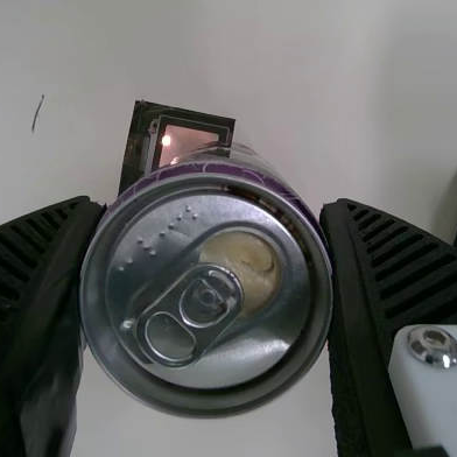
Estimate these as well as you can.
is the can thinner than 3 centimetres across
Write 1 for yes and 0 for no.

0

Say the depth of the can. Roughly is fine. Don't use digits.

ten centimetres

